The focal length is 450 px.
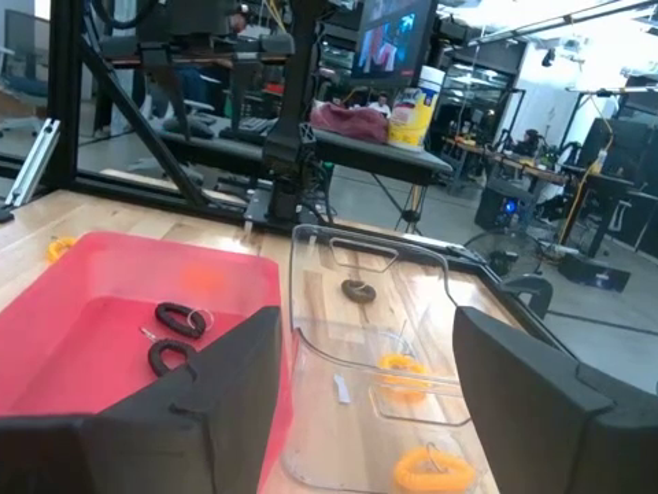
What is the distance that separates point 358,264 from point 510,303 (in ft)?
0.80

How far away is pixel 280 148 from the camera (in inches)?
27.76

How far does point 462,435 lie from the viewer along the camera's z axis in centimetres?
38.2

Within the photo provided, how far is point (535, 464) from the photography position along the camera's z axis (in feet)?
0.24

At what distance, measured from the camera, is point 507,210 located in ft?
13.91

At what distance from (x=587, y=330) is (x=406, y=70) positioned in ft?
9.14

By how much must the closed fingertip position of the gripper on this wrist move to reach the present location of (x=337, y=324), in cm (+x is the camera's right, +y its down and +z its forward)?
(-0.1, 7.1, 40.6)

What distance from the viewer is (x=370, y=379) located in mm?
427

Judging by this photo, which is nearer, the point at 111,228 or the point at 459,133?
the point at 111,228

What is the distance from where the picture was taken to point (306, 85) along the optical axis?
2.212 ft

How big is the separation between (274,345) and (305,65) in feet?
2.10

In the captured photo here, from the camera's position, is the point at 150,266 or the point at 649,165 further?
the point at 649,165

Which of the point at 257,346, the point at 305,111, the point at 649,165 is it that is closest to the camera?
the point at 257,346

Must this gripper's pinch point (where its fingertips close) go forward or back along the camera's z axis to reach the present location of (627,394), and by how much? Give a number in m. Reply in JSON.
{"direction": "back", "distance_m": 0.045}

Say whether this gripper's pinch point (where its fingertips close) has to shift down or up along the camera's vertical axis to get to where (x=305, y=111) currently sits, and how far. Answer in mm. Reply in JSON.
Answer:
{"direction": "up", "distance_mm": 231}

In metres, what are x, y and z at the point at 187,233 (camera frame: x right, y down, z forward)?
(-0.212, -0.019, 0.667)

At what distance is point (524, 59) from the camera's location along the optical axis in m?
4.88

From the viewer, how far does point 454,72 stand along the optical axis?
195.01 inches

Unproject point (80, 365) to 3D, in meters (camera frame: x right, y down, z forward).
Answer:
(-0.197, 0.094, 0.350)

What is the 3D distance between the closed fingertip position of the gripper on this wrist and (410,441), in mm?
293

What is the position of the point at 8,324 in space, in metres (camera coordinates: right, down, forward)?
(-0.216, 0.052, 0.298)

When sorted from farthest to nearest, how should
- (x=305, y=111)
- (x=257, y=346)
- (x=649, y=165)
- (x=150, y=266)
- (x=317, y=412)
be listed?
1. (x=649, y=165)
2. (x=305, y=111)
3. (x=150, y=266)
4. (x=317, y=412)
5. (x=257, y=346)

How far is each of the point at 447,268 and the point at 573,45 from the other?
5.10 m

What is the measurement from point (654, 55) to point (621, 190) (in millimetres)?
1576

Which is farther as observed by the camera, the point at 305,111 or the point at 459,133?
the point at 459,133

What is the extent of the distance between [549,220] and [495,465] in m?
4.77

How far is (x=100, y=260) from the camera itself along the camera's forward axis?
436mm
